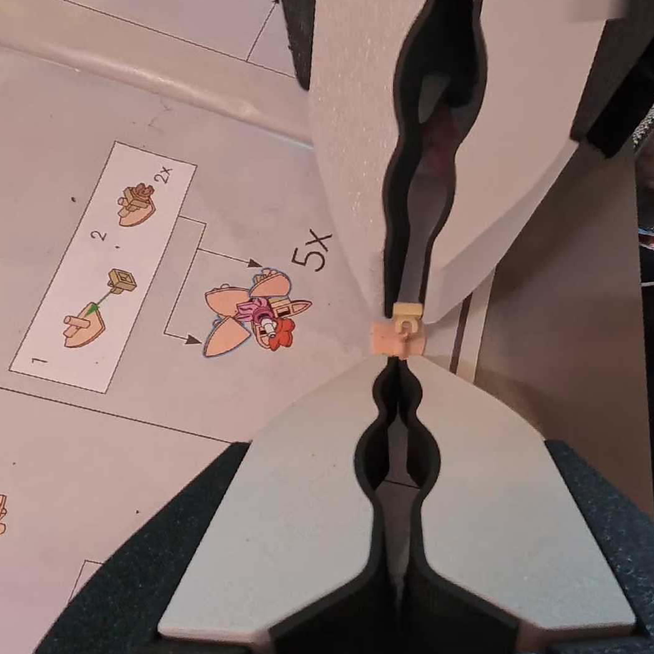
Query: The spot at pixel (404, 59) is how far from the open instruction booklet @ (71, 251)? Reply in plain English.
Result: Approximately 10.4 cm.
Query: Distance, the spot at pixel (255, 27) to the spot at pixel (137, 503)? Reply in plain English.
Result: They're about 16.0 cm apart.
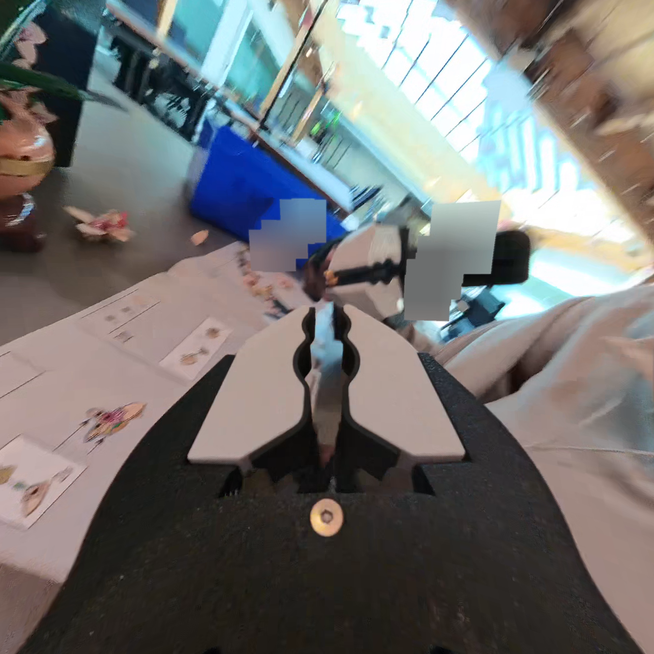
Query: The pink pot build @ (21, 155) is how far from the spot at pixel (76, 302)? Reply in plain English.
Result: Approximately 8.0 cm.
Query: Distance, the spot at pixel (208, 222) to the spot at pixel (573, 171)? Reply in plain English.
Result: They're about 560.4 cm apart.
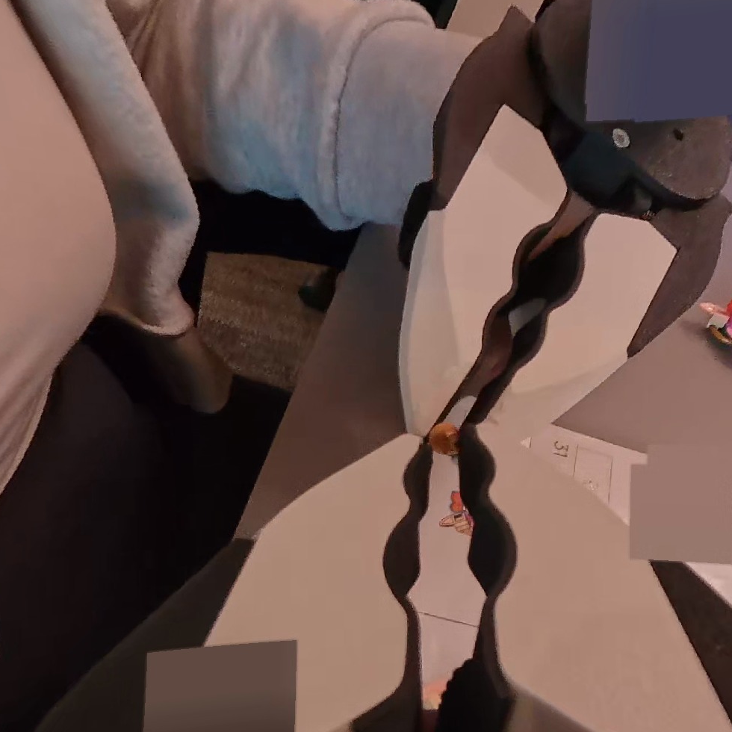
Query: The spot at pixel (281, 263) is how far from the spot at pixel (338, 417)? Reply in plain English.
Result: Approximately 107.0 cm.
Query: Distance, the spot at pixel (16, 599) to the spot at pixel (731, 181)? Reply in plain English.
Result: They're about 45.9 cm apart.
